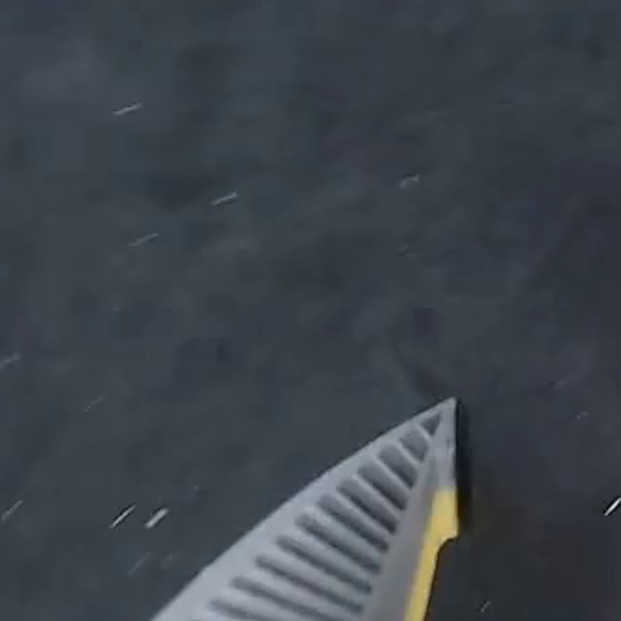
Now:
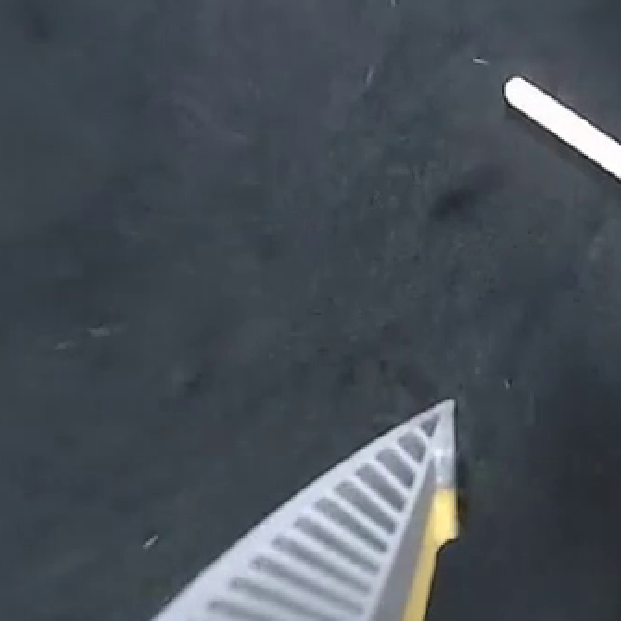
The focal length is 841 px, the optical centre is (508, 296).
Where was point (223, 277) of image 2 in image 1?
out of view
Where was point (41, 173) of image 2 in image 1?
out of view
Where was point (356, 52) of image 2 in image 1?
out of view
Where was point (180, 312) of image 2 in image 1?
out of view
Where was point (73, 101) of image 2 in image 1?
out of view
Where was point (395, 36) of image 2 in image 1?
out of view
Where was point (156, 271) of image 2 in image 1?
out of view
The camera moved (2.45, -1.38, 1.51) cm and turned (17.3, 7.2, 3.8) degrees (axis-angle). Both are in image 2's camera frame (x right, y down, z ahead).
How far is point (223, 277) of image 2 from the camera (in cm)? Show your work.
In image 1: out of view, so can't triangulate
Estimated depth ~ 16.3 cm
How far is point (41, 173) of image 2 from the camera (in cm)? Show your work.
In image 1: out of view, so can't triangulate
Estimated depth ~ 15.7 cm
